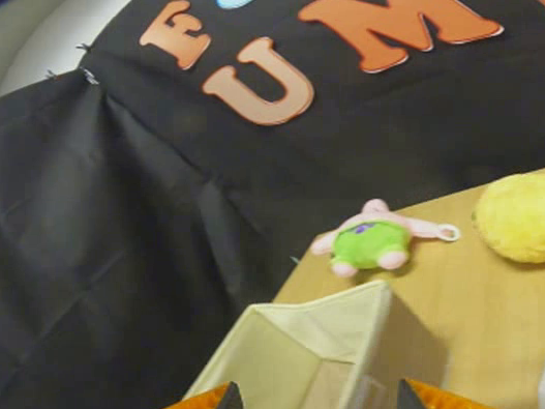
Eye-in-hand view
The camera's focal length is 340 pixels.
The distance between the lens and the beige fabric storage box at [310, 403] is 32.8 centimeters.
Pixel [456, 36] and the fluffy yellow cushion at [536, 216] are 46.9 centimeters apart.
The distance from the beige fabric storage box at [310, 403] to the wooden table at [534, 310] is 28.4 centimeters.
